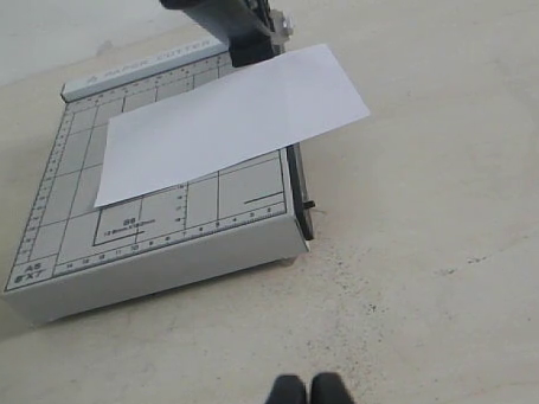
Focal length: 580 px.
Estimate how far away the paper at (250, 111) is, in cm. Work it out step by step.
True size ≈ 17.6 cm
Edge pixels: (103, 165), (347, 77)
Size in the image = √((347 − 103)² + (165 − 77)²) = 259 px
Depth = focal length × true size / size in the image = 580 × 17.6 / 259 = 39.4 cm
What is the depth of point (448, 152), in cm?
36.7
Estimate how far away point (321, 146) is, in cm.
40.8
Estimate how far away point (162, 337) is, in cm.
33.4
